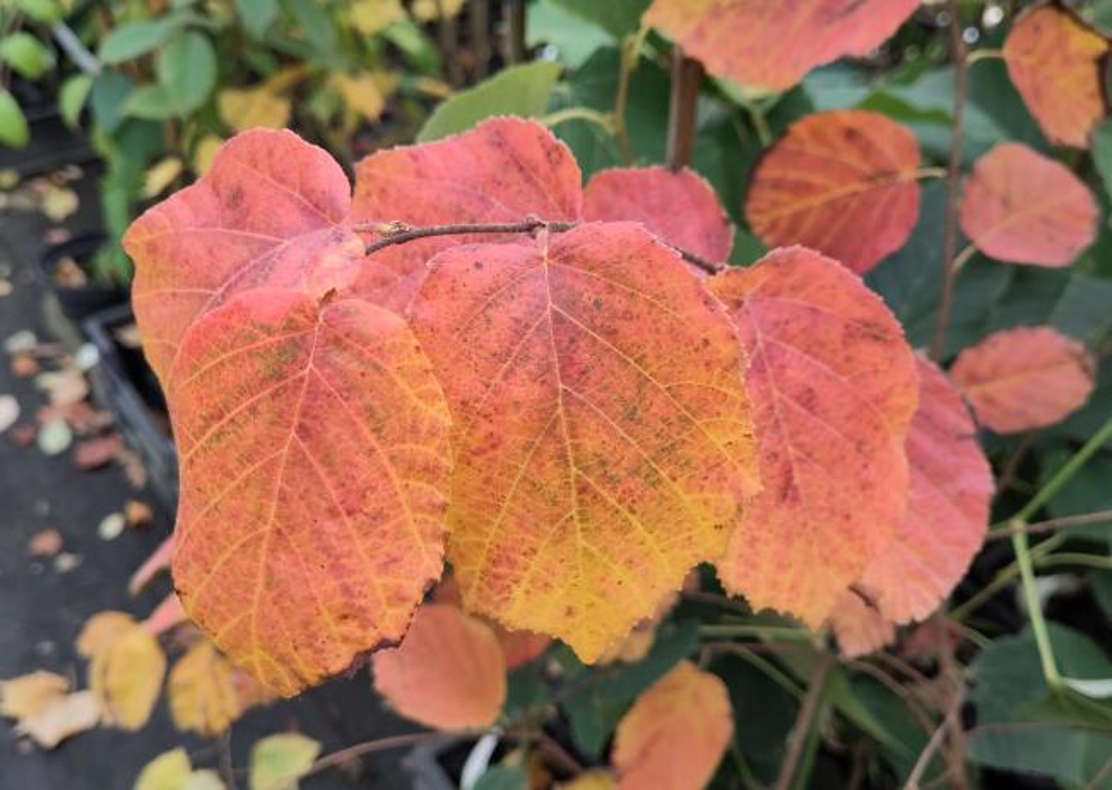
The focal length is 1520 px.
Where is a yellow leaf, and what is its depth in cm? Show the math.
Pixel: (129, 677)
Endpoints: (120, 725), (137, 626)
Apparent span = √((137 - 120)² + (725 - 626)²) = 100 px
Physical span ≈ 4.3 cm
Depth = focal length · physical span / apparent span = 1520 · 4.3 / 100 = 65.4 cm
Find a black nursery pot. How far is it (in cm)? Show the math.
Pixel: (134, 402)
Endpoints: (100, 312), (175, 510)
Apparent span = √((175 - 100)² + (510 - 312)²) = 212 px
Physical span ≈ 15.0 cm
Depth = focal length · physical span / apparent span = 1520 · 15.0 / 212 = 107.5 cm
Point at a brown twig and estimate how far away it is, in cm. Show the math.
Pixel: (493, 228)
Endpoints: (353, 228), (722, 265)
Apparent span = √((722 - 353)² + (265 - 228)²) = 371 px
Physical span ≈ 9.0 cm
Depth = focal length · physical span / apparent span = 1520 · 9.0 / 371 = 36.9 cm
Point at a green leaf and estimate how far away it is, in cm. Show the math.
Pixel: (495, 100)
Endpoints: (418, 135), (558, 74)
Apparent span = √((558 - 418)² + (135 - 74)²) = 153 px
Physical span ≈ 5.1 cm
Depth = focal length · physical span / apparent span = 1520 · 5.1 / 153 = 50.7 cm
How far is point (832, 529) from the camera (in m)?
0.397
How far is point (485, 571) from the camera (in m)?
0.361
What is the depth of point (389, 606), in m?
0.347
